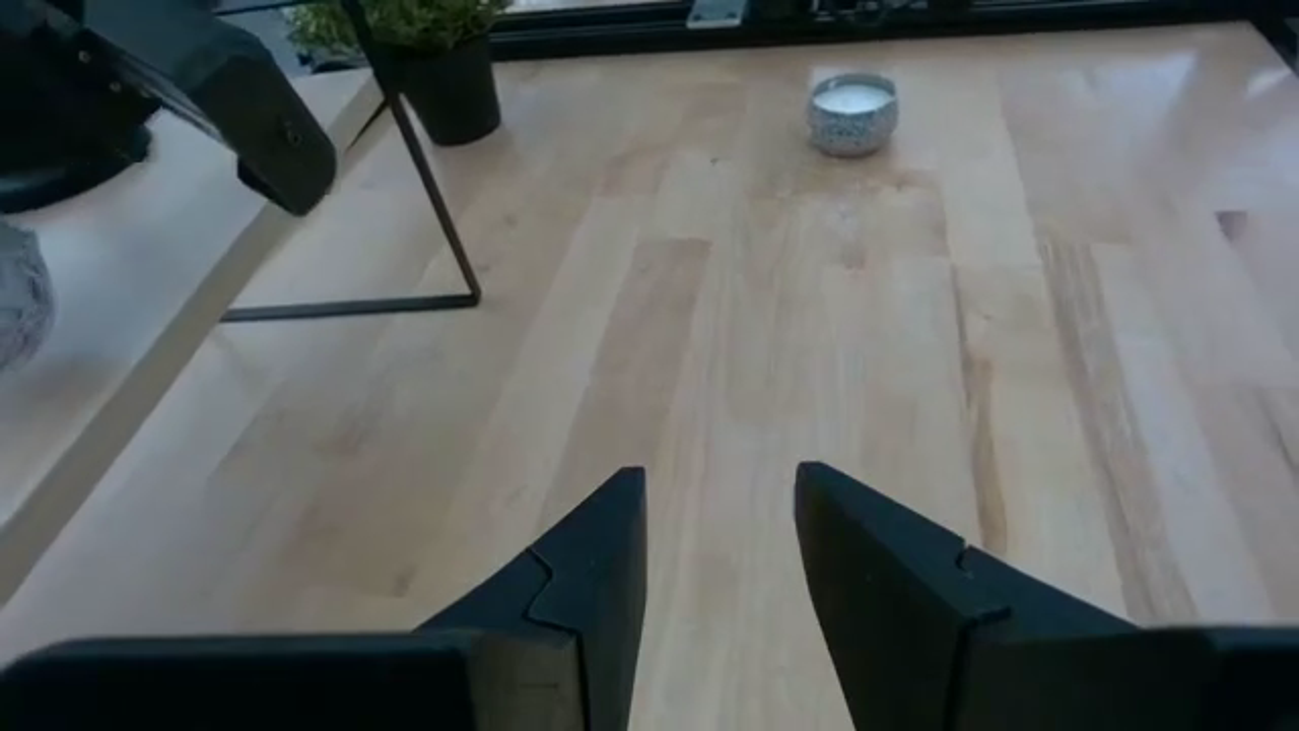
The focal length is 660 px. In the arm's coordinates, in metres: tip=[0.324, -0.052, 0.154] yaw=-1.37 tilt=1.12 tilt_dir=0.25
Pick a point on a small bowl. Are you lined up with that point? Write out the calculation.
Small bowl: at (849, 110)
Spot straight below the gripper: below the image
Error right in the image ≈ 0.110 m
Error up in the image ≈ 0.371 m
Image right, in the arm's axes = (cos(yaw), sin(yaw)) = (cos(-1.37), sin(-1.37)) = (0.199, -0.980)
Image up, in the arm's axes = (-sin(yaw), cos(yaw)) = (0.980, 0.199)
Move = error right * image right + error up * image up = 0.110 * (0.199, -0.980) + 0.371 * (0.980, 0.199) = (0.385, -0.034) m
Goal = tip + move = (0.324, -0.052) + (0.385, -0.034) = (0.709, -0.086) m
Distance to move = sqrt(0.385^2 + (-0.034)^2) = 0.386 m
Lined up (within 0.02 m)? 0.386 >= 0.02, so no
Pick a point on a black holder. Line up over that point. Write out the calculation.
Black holder: at (346, 307)
Spot straight below the gripper: below the image
Error right in the image ≈ -0.227 m
Error up in the image ≈ 0.263 m
Image right, in the arm's axes = (cos(yaw), sin(yaw)) = (cos(-1.37), sin(-1.37)) = (0.199, -0.980)
Image up, in the arm's axes = (-sin(yaw), cos(yaw)) = (0.980, 0.199)
Move = error right * image right + error up * image up = -0.227 * (0.199, -0.980) + 0.263 * (0.980, 0.199) = (0.213, 0.275) m
Goal = tip + move = (0.324, -0.052) + (0.213, 0.275) = (0.537, 0.223) m
Distance to move = sqrt(0.213^2 + 0.275^2) = 0.348 m
Already lined up (within 0.02 m)? 0.348 >= 0.02, so no
